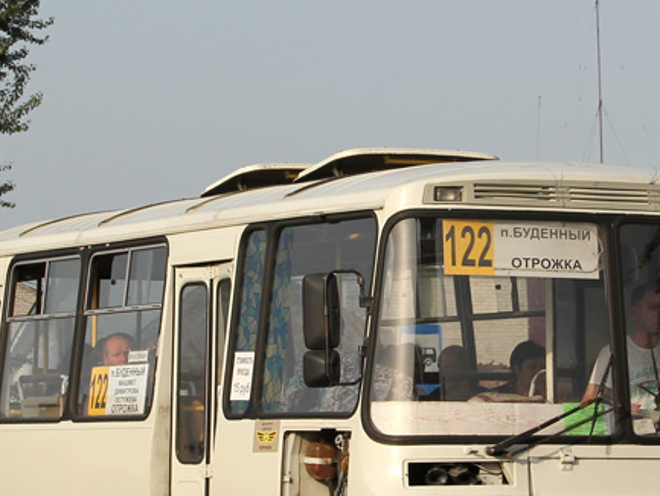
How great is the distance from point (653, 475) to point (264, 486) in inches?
83.2

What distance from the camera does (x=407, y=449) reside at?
386 inches

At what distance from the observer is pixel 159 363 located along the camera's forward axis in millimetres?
12166

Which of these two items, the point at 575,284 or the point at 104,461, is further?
the point at 104,461

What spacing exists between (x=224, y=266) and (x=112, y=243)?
155 centimetres

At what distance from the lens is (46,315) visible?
13.8 metres

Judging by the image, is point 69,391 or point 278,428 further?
point 69,391

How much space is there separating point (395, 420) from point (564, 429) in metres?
0.84

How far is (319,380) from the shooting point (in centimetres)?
1029

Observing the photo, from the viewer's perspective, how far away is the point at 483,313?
10094mm

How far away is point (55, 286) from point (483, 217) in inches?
172

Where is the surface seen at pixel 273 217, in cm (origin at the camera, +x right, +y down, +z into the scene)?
(-30, -17, 1122)

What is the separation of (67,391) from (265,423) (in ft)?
8.65

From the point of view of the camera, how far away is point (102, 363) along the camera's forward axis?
12.9 meters

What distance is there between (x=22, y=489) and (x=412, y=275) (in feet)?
15.1

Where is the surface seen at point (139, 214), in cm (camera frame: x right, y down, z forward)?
(-121, -21, 1324)

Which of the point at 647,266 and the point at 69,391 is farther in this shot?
the point at 69,391

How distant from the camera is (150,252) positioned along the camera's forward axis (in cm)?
1252

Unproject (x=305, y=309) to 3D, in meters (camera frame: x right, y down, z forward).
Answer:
(-0.12, 0.29, 9.95)

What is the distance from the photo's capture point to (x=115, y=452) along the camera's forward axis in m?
12.5

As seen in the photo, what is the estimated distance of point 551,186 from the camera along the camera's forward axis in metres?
10.4
